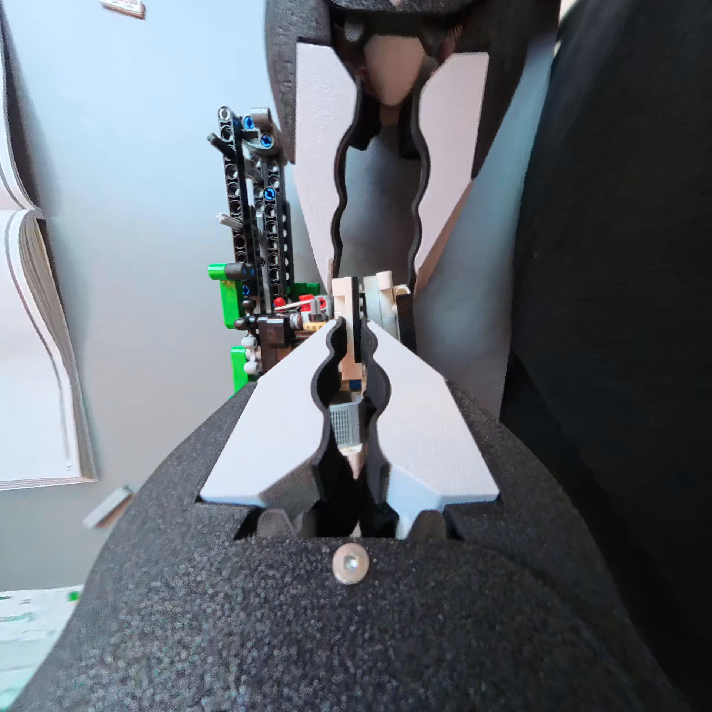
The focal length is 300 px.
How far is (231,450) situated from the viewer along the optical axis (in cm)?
7.3

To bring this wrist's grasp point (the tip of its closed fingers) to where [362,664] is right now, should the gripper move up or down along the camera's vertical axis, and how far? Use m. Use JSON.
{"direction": "down", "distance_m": 0.056}

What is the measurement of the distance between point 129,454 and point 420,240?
0.834 feet

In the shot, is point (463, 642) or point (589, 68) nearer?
point (463, 642)

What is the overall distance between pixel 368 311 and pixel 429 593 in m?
0.125

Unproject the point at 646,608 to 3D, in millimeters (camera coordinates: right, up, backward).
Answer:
(135, -118, -139)

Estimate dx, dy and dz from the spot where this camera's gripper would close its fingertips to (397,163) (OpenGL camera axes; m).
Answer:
(0.030, 0.124, -0.062)

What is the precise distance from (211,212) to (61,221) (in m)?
0.097

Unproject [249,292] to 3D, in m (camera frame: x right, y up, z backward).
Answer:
(-0.054, 0.032, -0.153)

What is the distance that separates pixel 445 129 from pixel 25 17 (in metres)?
0.270

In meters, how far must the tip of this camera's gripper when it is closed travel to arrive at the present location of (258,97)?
0.178

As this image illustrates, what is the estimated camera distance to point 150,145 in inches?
7.80

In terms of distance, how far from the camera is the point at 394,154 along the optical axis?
0.213 metres

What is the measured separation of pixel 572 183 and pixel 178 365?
0.954 feet

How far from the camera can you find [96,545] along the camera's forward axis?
0.234 m

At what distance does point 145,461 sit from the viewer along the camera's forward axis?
0.228 metres

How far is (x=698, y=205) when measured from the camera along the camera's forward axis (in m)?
0.125

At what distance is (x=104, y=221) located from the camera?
0.202 metres

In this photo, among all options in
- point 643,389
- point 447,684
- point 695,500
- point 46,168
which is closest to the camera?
point 447,684

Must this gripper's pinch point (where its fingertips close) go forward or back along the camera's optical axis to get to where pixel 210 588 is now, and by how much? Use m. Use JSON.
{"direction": "back", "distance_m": 0.106}

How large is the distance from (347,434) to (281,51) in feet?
0.539

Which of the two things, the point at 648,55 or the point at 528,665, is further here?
the point at 648,55

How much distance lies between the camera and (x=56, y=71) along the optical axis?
18.7 centimetres

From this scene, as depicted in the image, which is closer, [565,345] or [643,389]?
[643,389]

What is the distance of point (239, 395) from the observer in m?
0.090

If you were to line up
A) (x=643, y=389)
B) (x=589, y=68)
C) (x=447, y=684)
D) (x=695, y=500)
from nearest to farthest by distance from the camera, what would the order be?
1. (x=447, y=684)
2. (x=695, y=500)
3. (x=643, y=389)
4. (x=589, y=68)

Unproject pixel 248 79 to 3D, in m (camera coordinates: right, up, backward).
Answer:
(-0.071, 0.183, -0.198)
